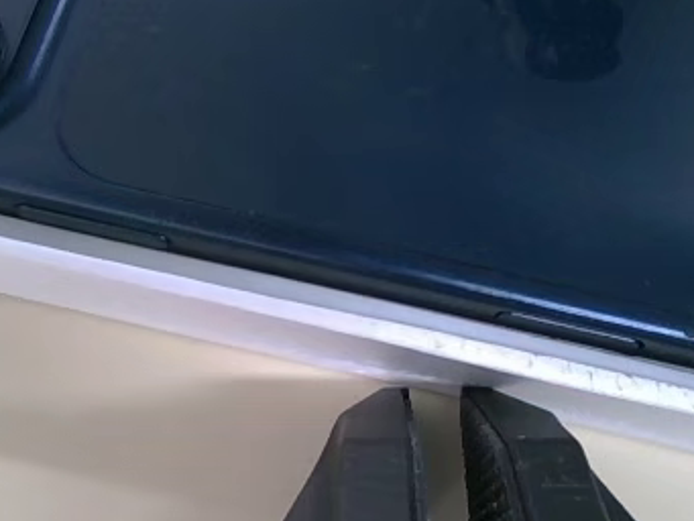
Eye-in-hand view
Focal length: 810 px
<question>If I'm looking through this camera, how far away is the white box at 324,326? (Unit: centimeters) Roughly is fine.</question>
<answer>The camera is 9 cm from the white box at 324,326.</answer>
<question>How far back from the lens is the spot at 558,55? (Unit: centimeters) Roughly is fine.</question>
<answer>About 10 cm from the camera.</answer>
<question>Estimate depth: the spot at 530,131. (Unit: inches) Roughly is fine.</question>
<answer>Roughly 4 in from the viewpoint.</answer>
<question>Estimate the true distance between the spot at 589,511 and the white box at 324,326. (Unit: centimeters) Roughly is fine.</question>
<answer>3 cm</answer>
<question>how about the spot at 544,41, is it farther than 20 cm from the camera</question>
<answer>no</answer>
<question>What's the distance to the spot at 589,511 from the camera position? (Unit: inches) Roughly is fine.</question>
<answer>Maybe 3 in.</answer>
